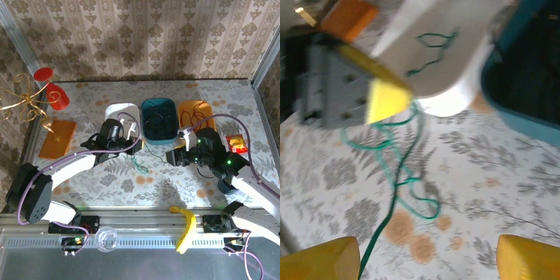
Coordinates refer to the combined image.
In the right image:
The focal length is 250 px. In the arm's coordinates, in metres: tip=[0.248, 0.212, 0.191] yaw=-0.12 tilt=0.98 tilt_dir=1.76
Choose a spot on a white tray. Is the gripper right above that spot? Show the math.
White tray: pixel (465, 77)
Where the gripper would land: (505, 266)
Error right in the image: about -0.002 m
Error up in the image: about 0.181 m
Image right, in the arm's axes = (cos(yaw), sin(yaw)) = (cos(-0.12), sin(-0.12)) = (0.993, -0.120)
Image up, in the arm's axes = (-sin(yaw), cos(yaw)) = (0.120, 0.993)
Move = error right * image right + error up * image up = -0.002 * (0.993, -0.120) + 0.181 * (0.120, 0.993) = (0.020, 0.180) m
Goal = tip + move = (0.248, 0.212) + (0.020, 0.180) = (0.268, 0.392) m
Length of the move = sqrt(0.020^2 + 0.180^2) = 0.181 m
Lined up (within 0.02 m)? 0.181 >= 0.02, so no
